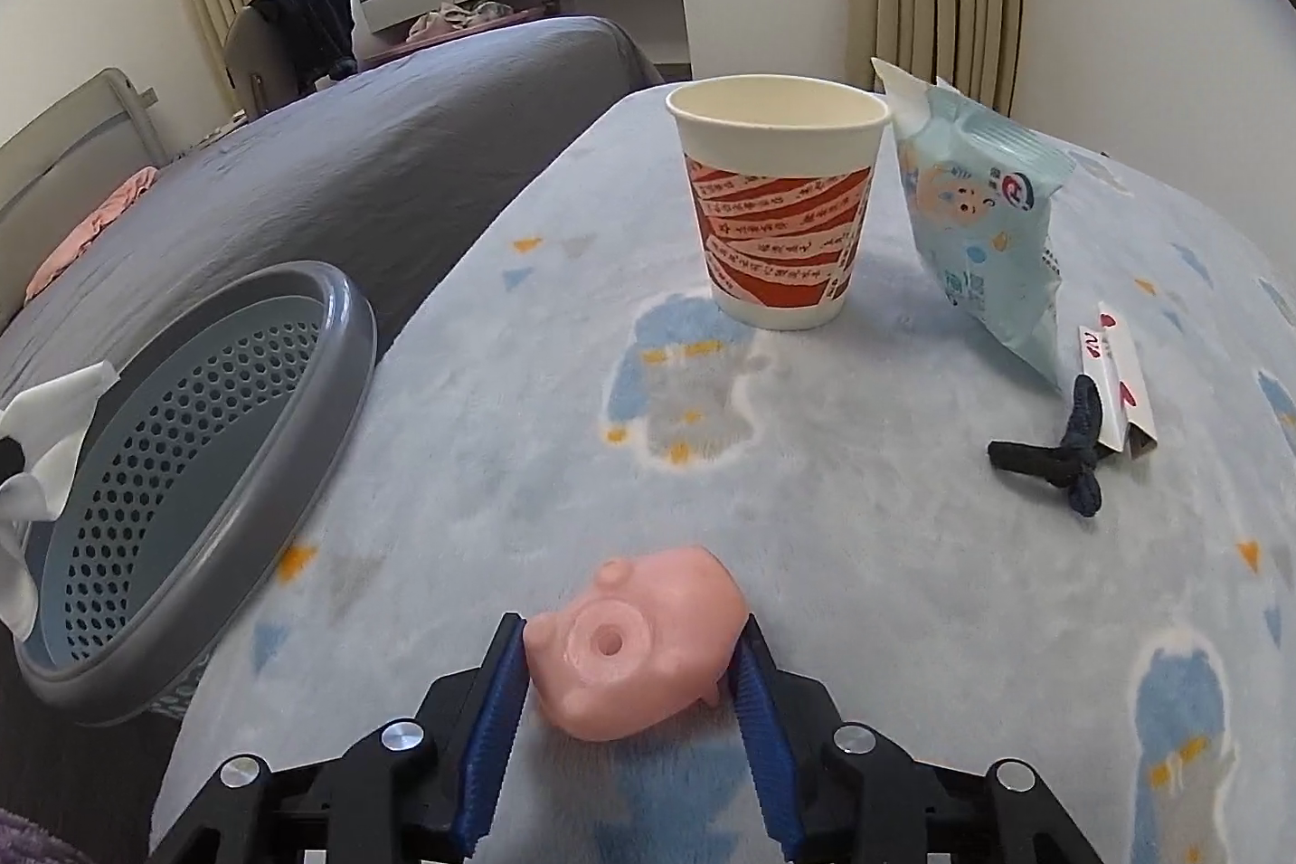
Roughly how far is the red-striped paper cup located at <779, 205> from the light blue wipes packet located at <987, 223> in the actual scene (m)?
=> roughly 0.064 m
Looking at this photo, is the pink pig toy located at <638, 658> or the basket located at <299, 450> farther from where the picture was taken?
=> The basket is the more distant one.
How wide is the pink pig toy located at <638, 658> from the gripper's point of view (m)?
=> About 0.045 m.
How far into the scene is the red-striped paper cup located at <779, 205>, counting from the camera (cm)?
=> 14.1 cm or so.
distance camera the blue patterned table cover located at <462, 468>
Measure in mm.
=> I'd estimate 167 mm.
